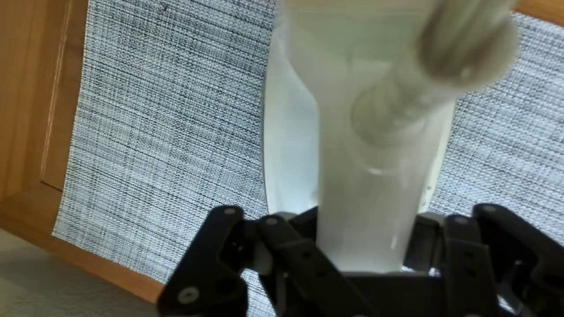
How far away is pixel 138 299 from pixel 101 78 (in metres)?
0.23

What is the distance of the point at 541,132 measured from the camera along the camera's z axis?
22.6cm

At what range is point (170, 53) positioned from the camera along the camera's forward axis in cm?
26.5

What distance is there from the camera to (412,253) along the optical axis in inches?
5.46

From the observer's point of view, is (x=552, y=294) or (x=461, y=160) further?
(x=461, y=160)

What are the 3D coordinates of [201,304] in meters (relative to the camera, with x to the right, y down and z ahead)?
(-0.022, 0.038, 0.086)

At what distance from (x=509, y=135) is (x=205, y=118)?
23.2 cm

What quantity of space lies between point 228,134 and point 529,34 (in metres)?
0.23

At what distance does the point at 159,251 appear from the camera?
320 millimetres

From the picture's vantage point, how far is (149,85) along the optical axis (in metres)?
0.28

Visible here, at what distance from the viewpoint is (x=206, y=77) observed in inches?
10.42

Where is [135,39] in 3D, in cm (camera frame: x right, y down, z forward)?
(-12.3, -10.1, 26.9)

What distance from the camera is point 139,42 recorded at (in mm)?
268

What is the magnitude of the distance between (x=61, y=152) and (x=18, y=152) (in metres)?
0.05

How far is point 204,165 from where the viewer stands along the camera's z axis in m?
0.29

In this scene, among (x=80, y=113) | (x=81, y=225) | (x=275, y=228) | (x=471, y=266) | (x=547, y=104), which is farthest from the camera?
(x=81, y=225)

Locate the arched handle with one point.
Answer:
(365,211)

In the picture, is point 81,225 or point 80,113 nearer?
point 80,113
